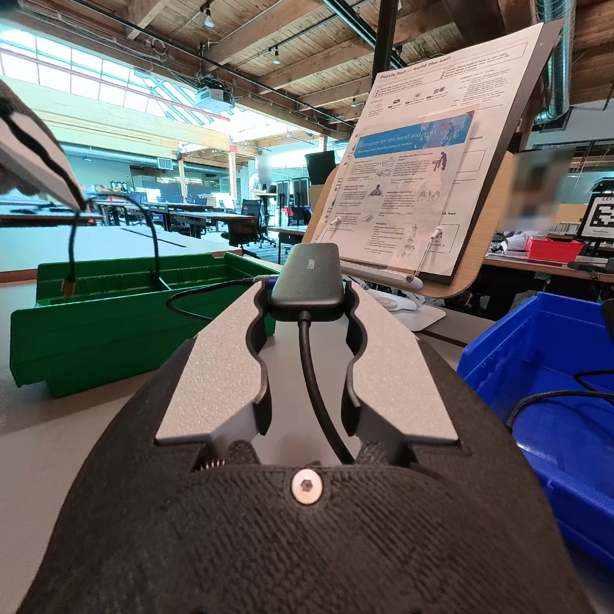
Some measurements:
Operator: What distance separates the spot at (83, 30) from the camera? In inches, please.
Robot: 139 inches
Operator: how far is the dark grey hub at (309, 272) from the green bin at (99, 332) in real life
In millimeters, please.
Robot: 237 millimeters
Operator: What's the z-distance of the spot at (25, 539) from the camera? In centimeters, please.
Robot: 16 centimeters
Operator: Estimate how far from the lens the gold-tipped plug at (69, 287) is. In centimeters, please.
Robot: 34 centimeters
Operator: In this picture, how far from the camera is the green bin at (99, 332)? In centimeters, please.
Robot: 26 centimeters
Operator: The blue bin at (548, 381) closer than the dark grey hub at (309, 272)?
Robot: no
